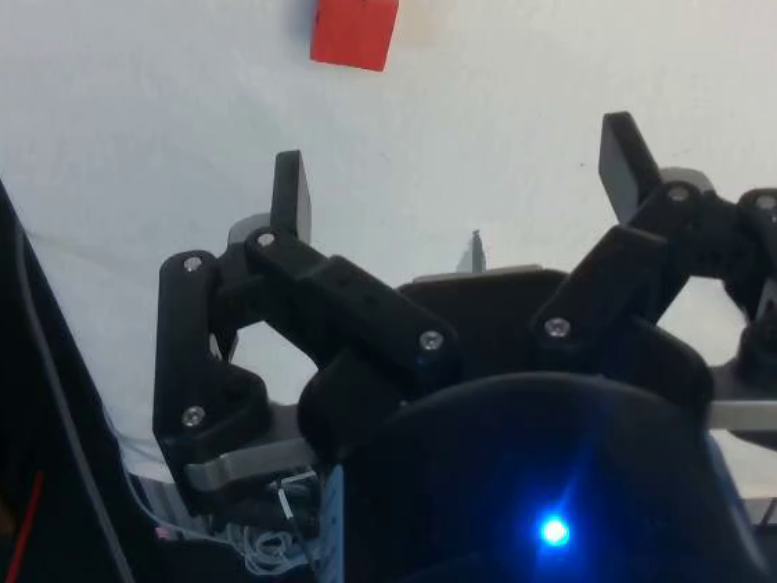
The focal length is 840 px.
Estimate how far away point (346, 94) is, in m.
0.619
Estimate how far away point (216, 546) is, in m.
1.079
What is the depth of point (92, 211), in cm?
70.1
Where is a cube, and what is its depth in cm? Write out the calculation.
Pixel: (355, 11)
Edge pixels: (312, 7), (394, 19)
Size in pixels = sqrt((394 - 312)^2 + (19 - 7)^2) = 83 px
True size: about 5.1 cm
Depth = focal length * true size / size in pixels = 840 * 5.1 / 83 = 51.6 cm
